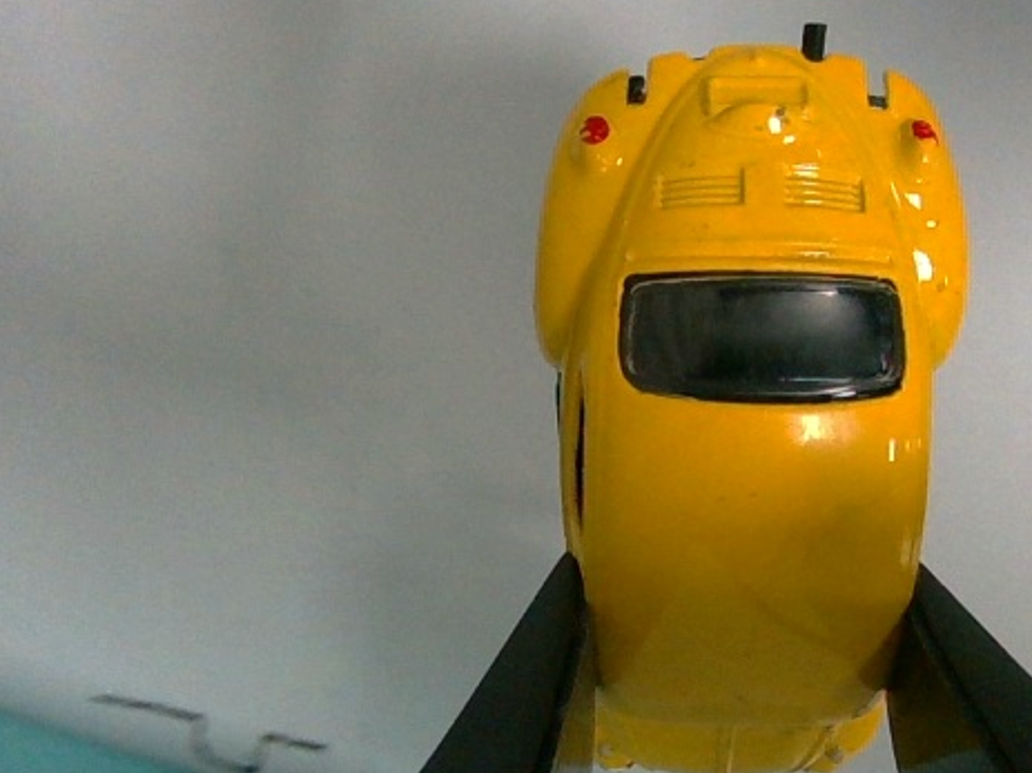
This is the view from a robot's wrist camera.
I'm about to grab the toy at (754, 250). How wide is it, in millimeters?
approximately 36 millimeters

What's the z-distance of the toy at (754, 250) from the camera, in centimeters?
approximately 8.2 centimeters

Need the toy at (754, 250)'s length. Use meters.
approximately 0.079 meters

